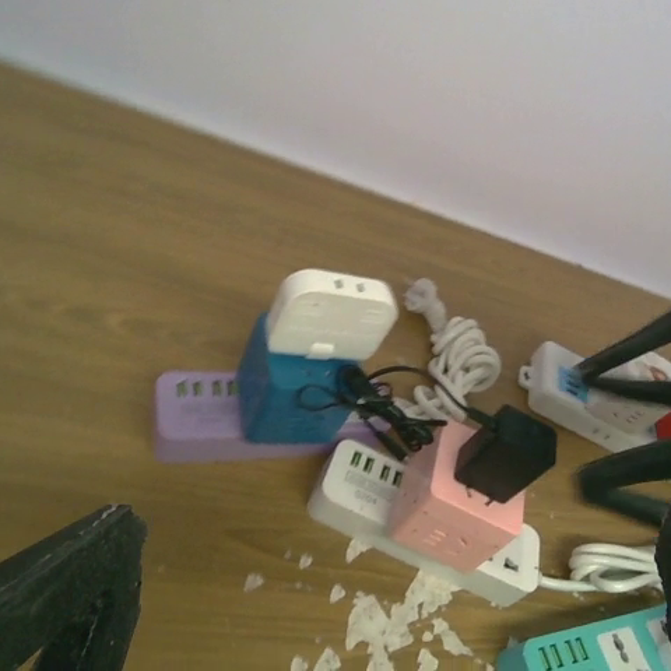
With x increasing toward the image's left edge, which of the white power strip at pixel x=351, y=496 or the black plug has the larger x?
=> the white power strip
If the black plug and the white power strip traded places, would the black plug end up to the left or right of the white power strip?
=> left
